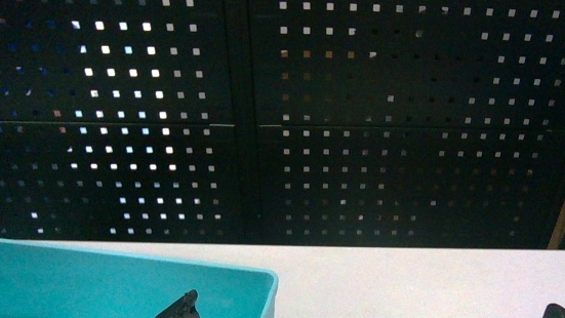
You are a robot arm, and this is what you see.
Is the target, the royal-blue crate, left or right of where the fingers are? Tell me briefly.
Answer: The royal-blue crate? left.
Forward gap along the gripper's axis between gripper tips and the royal-blue crate, in mm? Tell me briefly.
Answer: 227 millimeters forward.
camera view, up or down, to get the fingers pointed at the royal-blue crate
Answer in a sentence.
Answer: Move down in the image.
